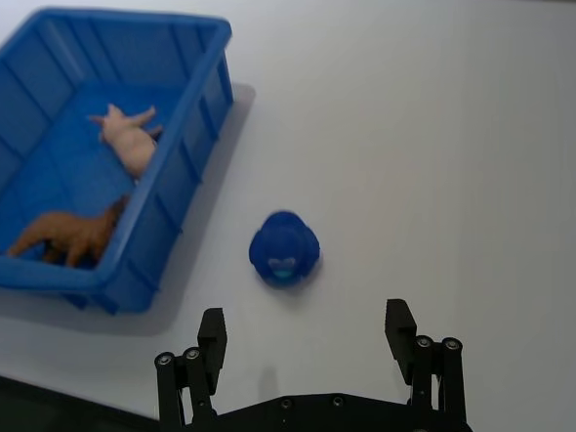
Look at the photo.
Work out how far the brown doll at (72, 233) is from the camera's viewpoint.

10.0 in

Quick check: how far is the box at (131, 21) from the brown doll at (72, 233)?

7.4 in

How much farther away does the box at (131, 21) sit than the surface at (299, 331)?

3.1 in

what depth is the pink doll at (131, 141) at

11.8 in

what is distance between the surface at (299, 331) and the pink doll at (131, 141)

7.5 in

What's the depth to the surface at (276, 327)?

9.7 in

In this picture, how far from the camera is the surface at (147, 85)?

14.8 in

